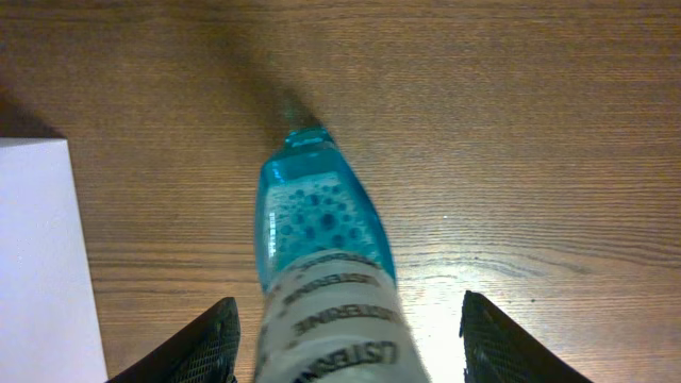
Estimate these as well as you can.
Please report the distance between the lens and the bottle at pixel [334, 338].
Approximately 53 millimetres
